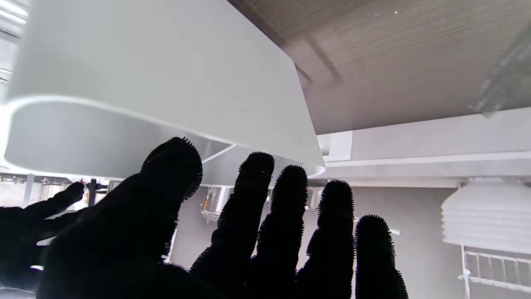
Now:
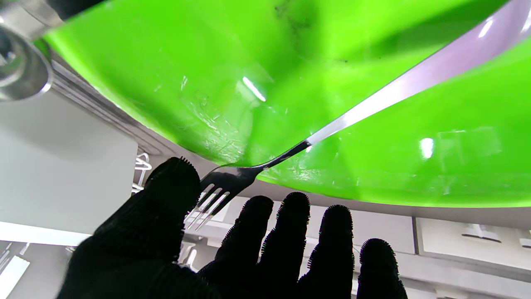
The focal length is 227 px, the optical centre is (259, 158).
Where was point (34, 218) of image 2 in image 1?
[271, 143]
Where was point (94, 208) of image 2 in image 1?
[300, 134]
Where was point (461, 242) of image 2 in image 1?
out of view
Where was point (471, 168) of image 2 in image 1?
out of view
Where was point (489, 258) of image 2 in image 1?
out of view
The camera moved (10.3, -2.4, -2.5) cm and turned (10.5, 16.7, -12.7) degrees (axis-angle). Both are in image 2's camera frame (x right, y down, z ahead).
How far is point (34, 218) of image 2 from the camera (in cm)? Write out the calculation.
Match in image 1: (271, 143)
Lens distortion: small
Corrected for the turn = (271, 143) rotated by (-10.5, -16.7, 12.7) degrees = (202, 180)
Disparity in x = 202 − 34 = 168 px
Pixels from centre = 202 − 259 = -57 px
Depth = (focal length × move right − pixels from centre × move ahead) / disparity = (227 × 10.3 − (-57) × (-2.5)) / 168 = (2338.1 − 142.5) / 168 = 2195.6 / 168 = 13.1 cm
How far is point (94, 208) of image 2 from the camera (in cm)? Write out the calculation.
Match in image 1: (300, 134)
Lens distortion: small
Corrected for the turn = (300, 134) rotated by (-10.5, -16.7, 12.7) degrees = (233, 178)
Disparity in x = 233 − 94 = 139 px
Pixels from centre = 233 − 259 = -26 px
Depth = (focal length × move right − pixels from centre × move ahead) / disparity = (227 × 10.3 − (-26) × (-2.5)) / 139 = (2338.1 − 65) / 139 = 2273.1 / 139 = 16.4 cm
